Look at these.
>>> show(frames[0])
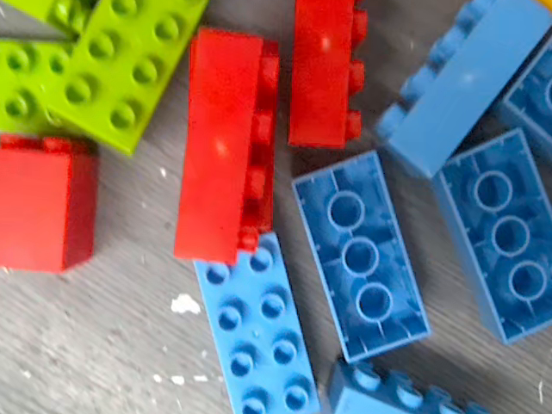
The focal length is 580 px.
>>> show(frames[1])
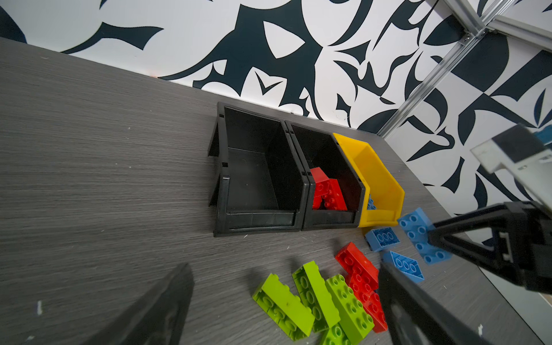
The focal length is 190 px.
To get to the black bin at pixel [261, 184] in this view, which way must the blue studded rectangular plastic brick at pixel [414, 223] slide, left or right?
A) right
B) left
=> B
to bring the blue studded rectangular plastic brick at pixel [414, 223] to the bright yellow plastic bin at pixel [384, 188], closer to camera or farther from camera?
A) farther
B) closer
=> A
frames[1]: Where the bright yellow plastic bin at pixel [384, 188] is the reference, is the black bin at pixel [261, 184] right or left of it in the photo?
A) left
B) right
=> A
